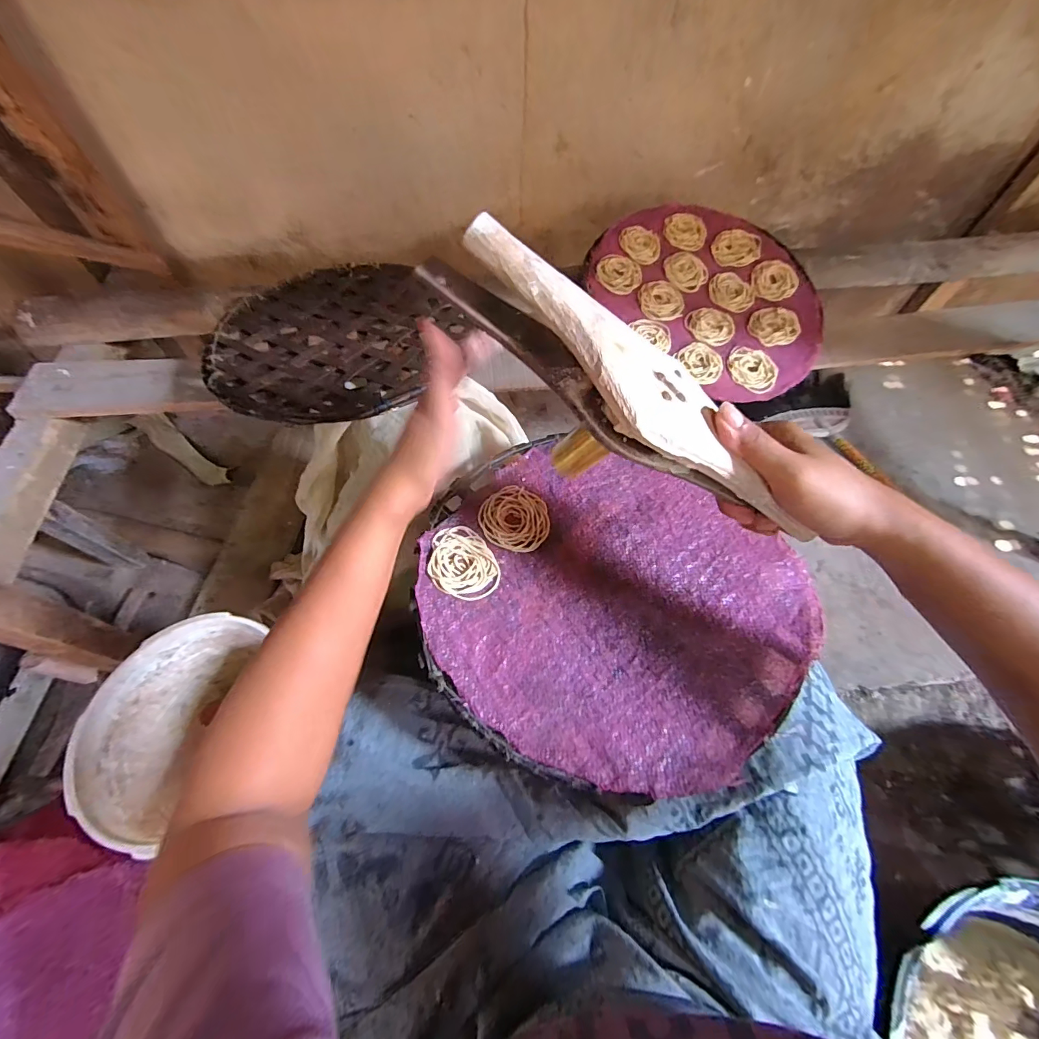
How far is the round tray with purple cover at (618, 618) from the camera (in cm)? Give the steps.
Edge pixels: (426, 531), (787, 713)
Real size ≈ 38.0 cm
Size in pixels = √((787 - 426)² + (713 - 531)²) = 404 px
Focal length ≈ 440 px
Depth = focal length × real size / size in pixels = 440 × 38.0 / 404 = 41.4 cm
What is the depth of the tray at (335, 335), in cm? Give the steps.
Edge pixels: (200, 357), (472, 327)
Real size ≈ 34.9 cm
Size in pixels = √((472 - 200)² + (357 - 327)²) = 274 px
Depth = focal length × real size / size in pixels = 440 × 34.9 / 274 = 56.0 cm
